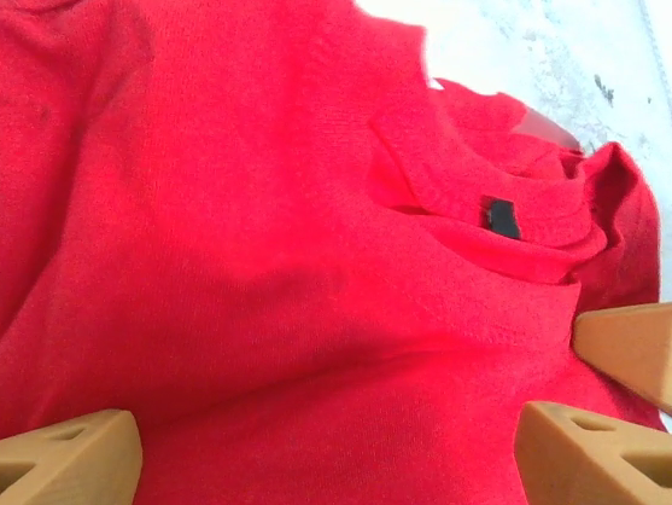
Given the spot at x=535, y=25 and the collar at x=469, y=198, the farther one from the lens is the spot at x=535, y=25.
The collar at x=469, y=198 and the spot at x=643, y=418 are 11.7 cm apart.
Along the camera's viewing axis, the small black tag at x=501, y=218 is 16.1 cm out.
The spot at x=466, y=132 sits 17.7 cm from the camera.
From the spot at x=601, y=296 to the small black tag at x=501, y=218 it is 7.7 cm.
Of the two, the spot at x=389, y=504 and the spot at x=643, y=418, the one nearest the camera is the spot at x=389, y=504.
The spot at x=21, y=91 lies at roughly 8.9 cm from the camera.
